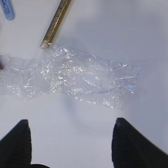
### My fingers vs the plastic sheet at (63, 77): how far apart, left to right (metres)?
Left 0.008 metres.

